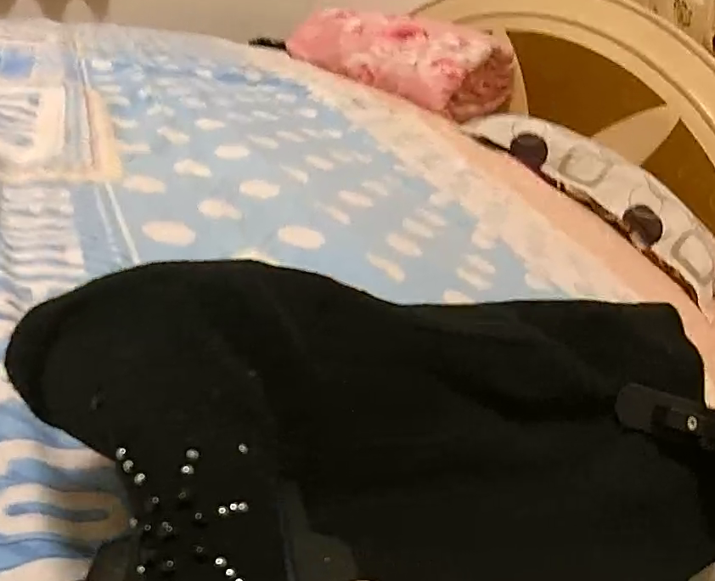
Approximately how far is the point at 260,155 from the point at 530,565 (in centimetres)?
40.3

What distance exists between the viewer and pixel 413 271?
0.364 meters

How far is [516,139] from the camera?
99.7cm

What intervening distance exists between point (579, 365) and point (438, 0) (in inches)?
71.28

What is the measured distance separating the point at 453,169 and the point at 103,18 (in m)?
1.847

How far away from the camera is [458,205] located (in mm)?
577

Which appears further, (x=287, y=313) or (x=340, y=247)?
(x=340, y=247)

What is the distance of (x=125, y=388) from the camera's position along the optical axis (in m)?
0.091

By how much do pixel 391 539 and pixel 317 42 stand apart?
140.6cm

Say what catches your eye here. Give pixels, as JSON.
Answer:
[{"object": "black pants", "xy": [408, 430]}]

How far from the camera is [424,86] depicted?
118.8cm

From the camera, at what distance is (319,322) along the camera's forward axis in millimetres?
138

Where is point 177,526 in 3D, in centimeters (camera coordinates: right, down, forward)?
(-2.9, 3.9, 7.6)

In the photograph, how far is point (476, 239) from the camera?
1.626 ft

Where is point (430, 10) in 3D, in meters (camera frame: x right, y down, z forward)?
(0.323, -1.011, 1.691)

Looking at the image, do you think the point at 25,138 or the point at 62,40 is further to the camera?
the point at 62,40

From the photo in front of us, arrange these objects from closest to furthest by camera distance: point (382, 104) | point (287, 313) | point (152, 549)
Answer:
point (152, 549) → point (287, 313) → point (382, 104)

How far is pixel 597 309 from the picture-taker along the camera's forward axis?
243mm
